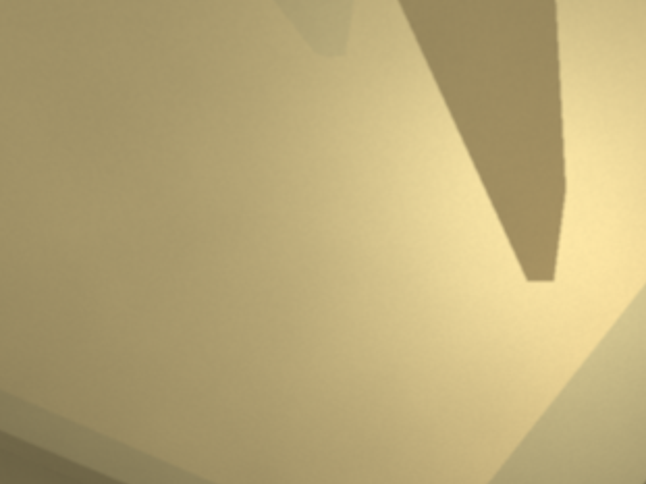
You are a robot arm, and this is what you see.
Input: Estimate, in the real 3D scene, the distance from the tray at pixel (358,223) to point (366,466). Measure in inches.
Output: 1.8 in.
Input: Please determine how far apart point (553,462) and point (485,283) are. Measure in inches.
Output: 1.5 in.
Input: Depth of the tray at pixel (358,223) from the viewer in inches?
Output: 5.3 in.
